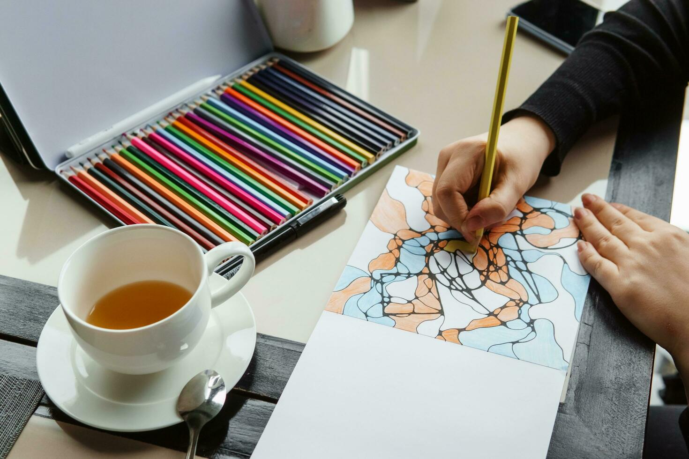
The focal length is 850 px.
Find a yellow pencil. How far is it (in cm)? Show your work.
Pixel: (492, 129)
Edges: (468, 251), (515, 16)
Size in the image = √((515 − 468)² + (251 − 16)²) = 240 px
Physical size ≈ 17.1 cm
Distance from the camera = focal length × physical size / size in the image = 850 × 17.1 / 240 = 60.6 cm
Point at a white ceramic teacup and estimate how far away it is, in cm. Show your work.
Pixel: (143, 265)
Edges: (65, 315), (254, 262)
Size in the image = √((254 − 65)² + (315 − 262)²) = 196 px
Physical size ≈ 12.7 cm
Distance from the camera = focal length × physical size / size in the image = 850 × 12.7 / 196 = 55.1 cm
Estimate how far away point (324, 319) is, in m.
0.601
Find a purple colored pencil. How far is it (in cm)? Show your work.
Pixel: (260, 155)
Edges: (187, 113), (326, 193)
Size in the image = √((326 − 187)² + (193 − 113)²) = 160 px
Physical size ≈ 13.2 cm
Distance from the camera = focal length × physical size / size in the image = 850 × 13.2 / 160 = 70.1 cm
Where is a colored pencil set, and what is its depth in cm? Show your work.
Pixel: (240, 155)
Edges: (86, 193), (410, 127)
Size in the image = √((410 − 86)² + (193 − 127)²) = 331 px
Physical size ≈ 27.4 cm
Distance from the camera = focal length × physical size / size in the image = 850 × 27.4 / 331 = 70.4 cm
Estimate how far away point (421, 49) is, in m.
0.845
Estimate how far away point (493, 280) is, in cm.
62.6
